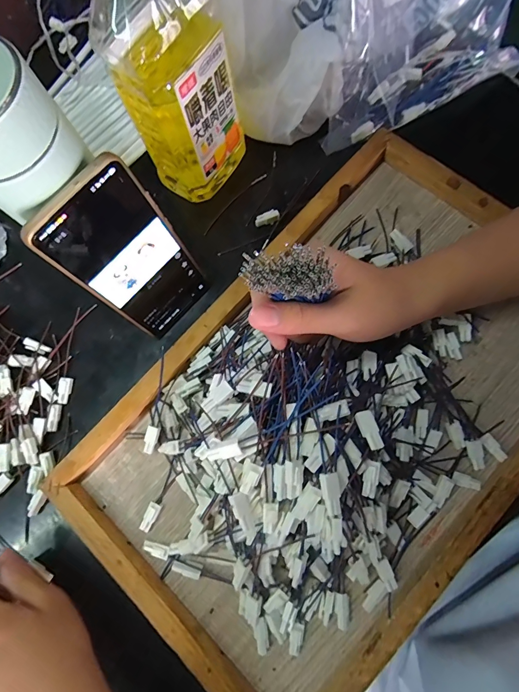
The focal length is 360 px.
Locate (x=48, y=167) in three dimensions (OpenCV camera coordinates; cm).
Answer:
(-12.5, -10.5, 21.2)

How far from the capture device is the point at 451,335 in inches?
12.93

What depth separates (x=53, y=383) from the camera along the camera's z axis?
363 mm

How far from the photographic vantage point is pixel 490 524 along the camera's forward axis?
0.28 metres

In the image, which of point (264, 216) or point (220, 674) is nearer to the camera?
point (220, 674)

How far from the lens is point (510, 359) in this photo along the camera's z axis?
32.8 centimetres

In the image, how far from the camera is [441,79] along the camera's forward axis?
41.0 cm

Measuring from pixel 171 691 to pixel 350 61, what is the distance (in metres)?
0.61

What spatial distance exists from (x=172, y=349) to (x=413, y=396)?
0.704ft

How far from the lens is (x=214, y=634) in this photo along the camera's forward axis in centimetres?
30.2

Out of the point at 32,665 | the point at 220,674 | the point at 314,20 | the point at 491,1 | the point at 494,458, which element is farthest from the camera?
the point at 491,1

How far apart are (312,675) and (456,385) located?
270 millimetres

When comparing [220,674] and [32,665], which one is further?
[220,674]

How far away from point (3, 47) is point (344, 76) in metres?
0.31

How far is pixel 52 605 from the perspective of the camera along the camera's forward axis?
0.920 ft

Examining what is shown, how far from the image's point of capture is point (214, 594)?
1.019 ft

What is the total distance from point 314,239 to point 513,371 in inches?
8.88

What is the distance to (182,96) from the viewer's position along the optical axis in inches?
10.89

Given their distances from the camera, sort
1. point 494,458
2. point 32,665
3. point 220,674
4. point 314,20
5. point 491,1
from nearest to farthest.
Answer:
point 32,665, point 220,674, point 494,458, point 314,20, point 491,1

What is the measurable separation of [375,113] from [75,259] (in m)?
0.36

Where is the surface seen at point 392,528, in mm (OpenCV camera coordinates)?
(110, 151, 297)

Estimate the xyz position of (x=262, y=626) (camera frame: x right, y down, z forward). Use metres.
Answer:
(0.003, 0.228, 0.292)

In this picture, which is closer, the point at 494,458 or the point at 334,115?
the point at 494,458
